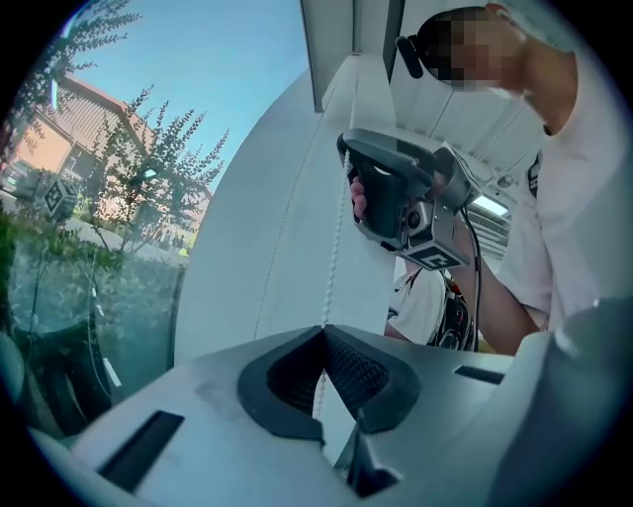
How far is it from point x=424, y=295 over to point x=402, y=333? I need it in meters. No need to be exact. 0.17 m
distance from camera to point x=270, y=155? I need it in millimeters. 282 mm
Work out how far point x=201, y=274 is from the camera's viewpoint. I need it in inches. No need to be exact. 9 in
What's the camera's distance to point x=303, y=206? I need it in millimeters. 252 mm
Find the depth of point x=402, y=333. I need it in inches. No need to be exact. 19 in
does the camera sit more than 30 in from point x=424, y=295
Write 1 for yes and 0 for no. 0
